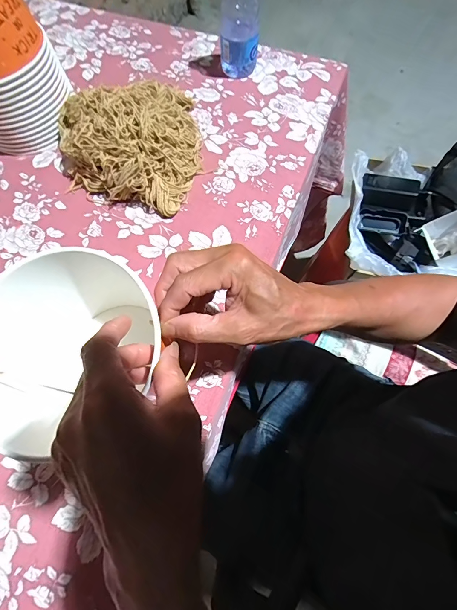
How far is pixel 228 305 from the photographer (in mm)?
246

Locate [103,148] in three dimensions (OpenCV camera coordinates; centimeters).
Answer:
(-17.1, -21.4, 41.5)

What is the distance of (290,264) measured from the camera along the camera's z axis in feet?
4.20

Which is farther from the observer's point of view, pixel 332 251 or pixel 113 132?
pixel 332 251

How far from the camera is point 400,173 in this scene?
71.3 centimetres

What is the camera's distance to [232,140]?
49.4 cm

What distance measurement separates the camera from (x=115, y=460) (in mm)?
158

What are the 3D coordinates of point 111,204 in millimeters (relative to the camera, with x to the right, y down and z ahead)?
(-175, -150, 455)

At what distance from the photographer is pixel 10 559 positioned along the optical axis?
0.998 ft

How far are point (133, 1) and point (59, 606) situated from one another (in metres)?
2.26

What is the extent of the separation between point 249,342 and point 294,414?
1.163ft

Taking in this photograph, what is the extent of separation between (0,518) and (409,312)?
48.1 centimetres

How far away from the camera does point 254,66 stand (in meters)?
0.55

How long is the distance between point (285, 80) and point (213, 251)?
1.539 feet

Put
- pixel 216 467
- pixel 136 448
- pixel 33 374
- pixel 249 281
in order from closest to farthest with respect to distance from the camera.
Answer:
pixel 136 448 → pixel 249 281 → pixel 33 374 → pixel 216 467

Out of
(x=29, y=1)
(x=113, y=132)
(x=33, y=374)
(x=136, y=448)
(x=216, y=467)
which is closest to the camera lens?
(x=136, y=448)

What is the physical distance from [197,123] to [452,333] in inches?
19.05

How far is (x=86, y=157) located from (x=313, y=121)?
0.36m

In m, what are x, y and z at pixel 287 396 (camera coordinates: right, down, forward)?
(0.108, 0.166, 0.549)

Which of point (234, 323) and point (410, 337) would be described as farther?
point (410, 337)

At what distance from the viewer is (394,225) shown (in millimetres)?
716

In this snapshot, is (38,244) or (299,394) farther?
(299,394)

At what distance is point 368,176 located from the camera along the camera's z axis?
733 millimetres
